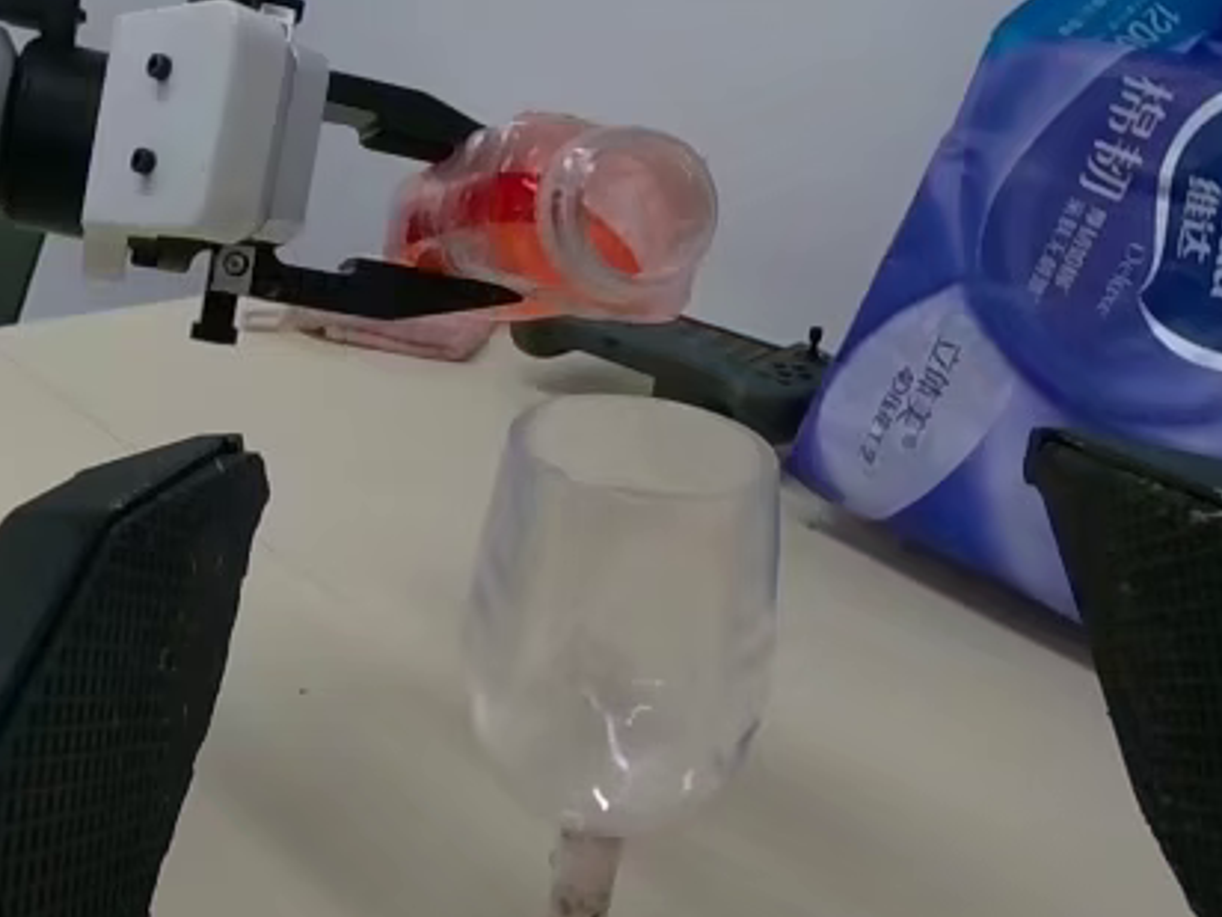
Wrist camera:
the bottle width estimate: 4.9 cm
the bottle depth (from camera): 26.9 cm
